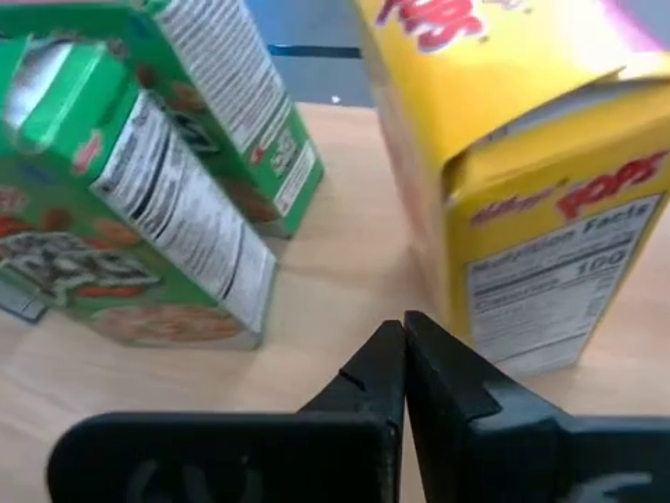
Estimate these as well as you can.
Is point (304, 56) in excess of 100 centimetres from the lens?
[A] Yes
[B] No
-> A
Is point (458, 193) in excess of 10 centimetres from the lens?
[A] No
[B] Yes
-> A
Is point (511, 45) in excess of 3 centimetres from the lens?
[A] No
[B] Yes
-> B
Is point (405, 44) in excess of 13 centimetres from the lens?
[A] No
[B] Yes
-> A
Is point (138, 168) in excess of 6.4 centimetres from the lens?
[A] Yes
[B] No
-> A
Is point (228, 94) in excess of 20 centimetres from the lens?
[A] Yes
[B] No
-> B
